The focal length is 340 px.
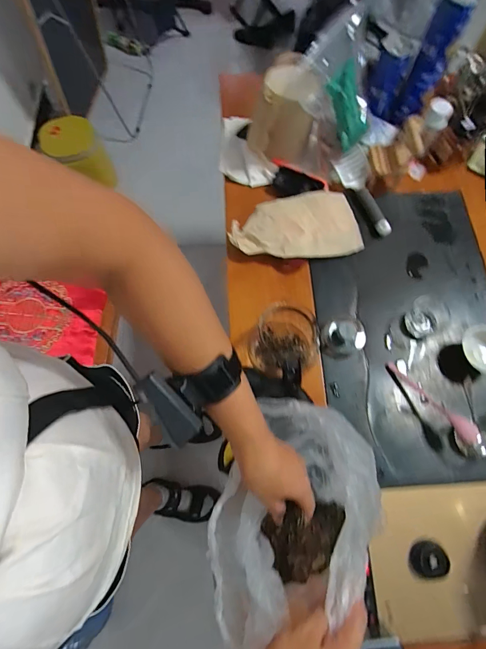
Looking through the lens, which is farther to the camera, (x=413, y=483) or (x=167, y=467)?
(x=167, y=467)

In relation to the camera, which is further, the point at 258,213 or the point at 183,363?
the point at 258,213

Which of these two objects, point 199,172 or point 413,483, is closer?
point 413,483

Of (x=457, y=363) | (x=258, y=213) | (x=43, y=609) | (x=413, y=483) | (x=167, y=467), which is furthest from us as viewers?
(x=167, y=467)

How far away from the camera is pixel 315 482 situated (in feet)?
1.604

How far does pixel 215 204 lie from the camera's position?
1874 mm

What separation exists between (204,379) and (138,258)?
123mm

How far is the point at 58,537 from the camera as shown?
0.863ft

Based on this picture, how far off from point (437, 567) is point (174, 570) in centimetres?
85.8

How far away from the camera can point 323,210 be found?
714 millimetres

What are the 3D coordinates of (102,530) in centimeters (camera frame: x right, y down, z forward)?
(-12.7, 18.6, 31.3)

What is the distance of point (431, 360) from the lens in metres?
0.632

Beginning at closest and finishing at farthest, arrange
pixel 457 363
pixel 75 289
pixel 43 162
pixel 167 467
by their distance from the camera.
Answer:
pixel 43 162 → pixel 457 363 → pixel 75 289 → pixel 167 467

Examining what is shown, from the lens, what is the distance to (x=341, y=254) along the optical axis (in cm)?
69.0

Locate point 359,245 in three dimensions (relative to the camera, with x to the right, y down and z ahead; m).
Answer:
(0.245, -0.165, 0.700)

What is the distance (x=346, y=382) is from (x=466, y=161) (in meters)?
0.604

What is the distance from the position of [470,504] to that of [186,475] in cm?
90.7

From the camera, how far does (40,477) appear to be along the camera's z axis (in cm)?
27.1

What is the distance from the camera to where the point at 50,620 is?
0.881 ft

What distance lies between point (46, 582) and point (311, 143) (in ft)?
2.995

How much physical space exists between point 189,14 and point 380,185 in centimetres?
166.7

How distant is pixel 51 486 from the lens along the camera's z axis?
0.272m

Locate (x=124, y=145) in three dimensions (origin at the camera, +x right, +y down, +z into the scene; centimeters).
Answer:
(-57.8, -87.8, 169.1)
